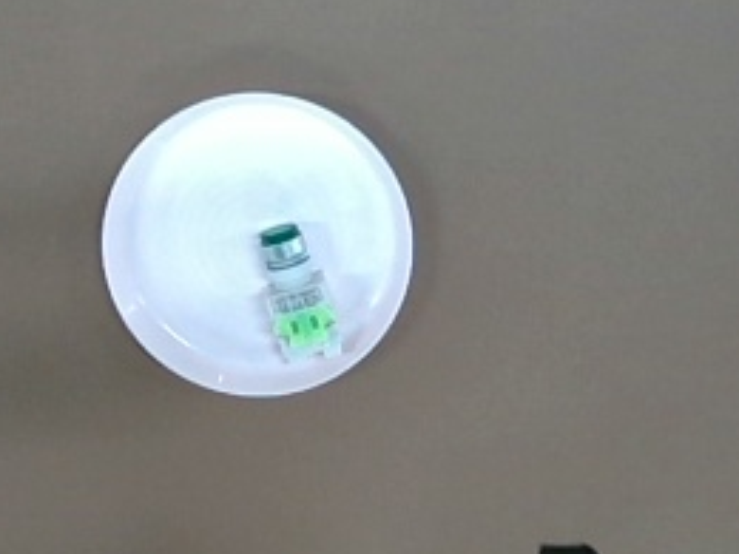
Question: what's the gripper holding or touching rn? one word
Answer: Nothing

Question: What is the Euclidean distance between the point at pixel (183, 308) and the spot at pixel (279, 9), in millimeters? Roughly is fine.
Answer: 189 millimetres

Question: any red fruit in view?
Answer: No, none visible.

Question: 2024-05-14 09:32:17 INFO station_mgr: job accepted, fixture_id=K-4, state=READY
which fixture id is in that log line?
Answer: K-4

Question: What is the depth value of the spot at pixel (476, 117), in millimeters? Roughly is fine.
Answer: 654 millimetres

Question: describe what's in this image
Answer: A round white plate on a plain grey-brown surface, holding a small part with a dark green cap and a bright green section, with a bit of something black at the bottom edge.

Question: Tell me the distance between the camera and the point at pixel (183, 308). Measure in millimeters. Roughly is fine.
Answer: 667 millimetres

Question: Depth to the spot at pixel (279, 52), please. Measure in millimeters. Roughly is fine.
Answer: 639 millimetres

